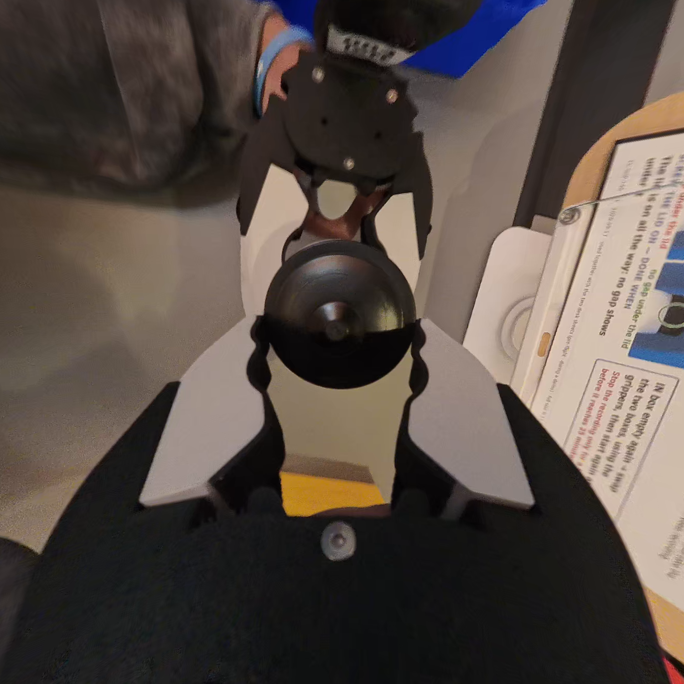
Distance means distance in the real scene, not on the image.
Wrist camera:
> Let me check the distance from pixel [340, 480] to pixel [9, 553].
Roughly 290 millimeters.
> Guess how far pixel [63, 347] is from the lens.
Roughly 304 millimeters.
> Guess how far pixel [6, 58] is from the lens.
Roughly 195 millimeters.
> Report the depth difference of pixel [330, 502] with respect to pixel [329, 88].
Roughly 179 millimeters.
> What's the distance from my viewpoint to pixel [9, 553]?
Roughly 178 millimeters.
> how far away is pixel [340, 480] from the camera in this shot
Roughly 377 millimeters.
